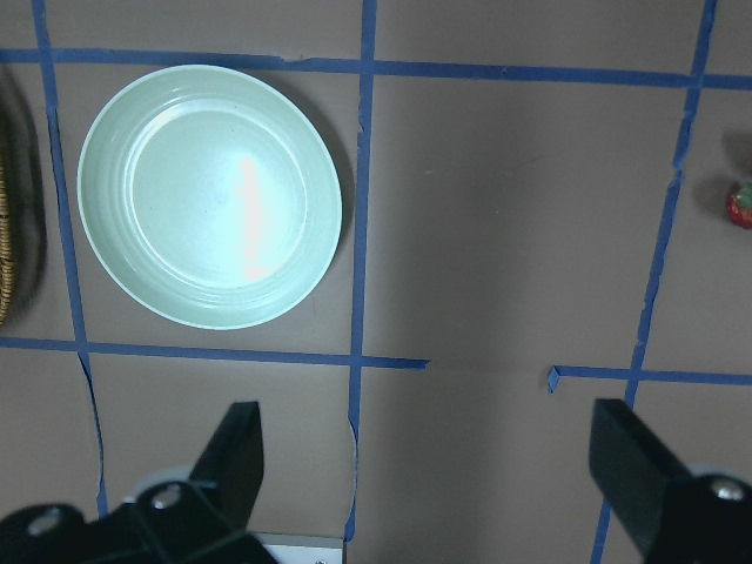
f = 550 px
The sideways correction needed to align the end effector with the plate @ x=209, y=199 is 0.153 m to the left.
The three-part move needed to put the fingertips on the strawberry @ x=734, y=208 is 0.240 m to the right, 0.039 m up and 0.263 m forward.
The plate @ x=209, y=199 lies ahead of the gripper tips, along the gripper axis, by 0.276 m.
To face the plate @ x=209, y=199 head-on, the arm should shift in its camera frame up.
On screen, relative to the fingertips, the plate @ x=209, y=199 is higher.
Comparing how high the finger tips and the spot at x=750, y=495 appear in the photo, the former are higher.
